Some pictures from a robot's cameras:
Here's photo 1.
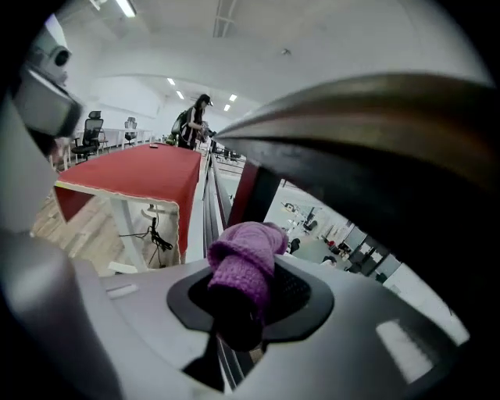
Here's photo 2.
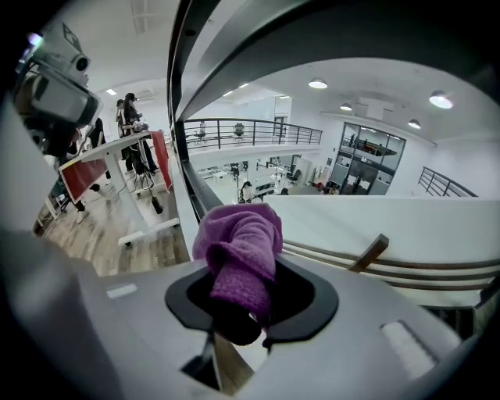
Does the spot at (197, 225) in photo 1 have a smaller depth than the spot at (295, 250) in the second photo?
yep

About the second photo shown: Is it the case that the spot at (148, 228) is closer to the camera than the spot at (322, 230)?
yep

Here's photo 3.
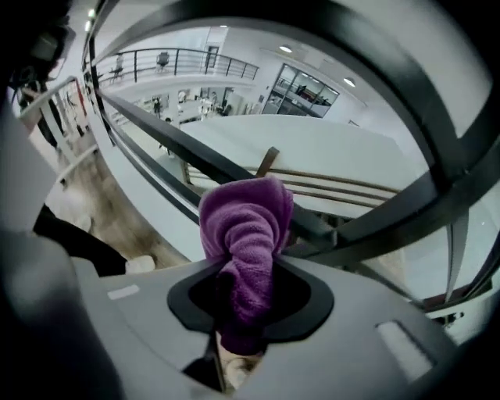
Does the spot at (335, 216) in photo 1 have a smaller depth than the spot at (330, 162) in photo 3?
nope

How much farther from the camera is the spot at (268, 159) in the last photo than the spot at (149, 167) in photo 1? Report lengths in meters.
1.16 m

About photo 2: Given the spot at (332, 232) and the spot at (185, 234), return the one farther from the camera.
the spot at (332, 232)

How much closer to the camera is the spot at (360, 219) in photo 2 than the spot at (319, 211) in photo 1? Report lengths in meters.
5.96 m

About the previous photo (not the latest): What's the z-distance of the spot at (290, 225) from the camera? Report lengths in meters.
~2.20 m

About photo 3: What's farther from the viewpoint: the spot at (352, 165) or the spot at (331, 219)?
the spot at (331, 219)

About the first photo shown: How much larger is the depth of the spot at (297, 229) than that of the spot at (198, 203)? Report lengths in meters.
~3.92 m

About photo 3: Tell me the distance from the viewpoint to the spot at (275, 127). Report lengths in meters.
~1.40 m

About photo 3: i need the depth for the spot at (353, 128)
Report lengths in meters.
~0.95 m

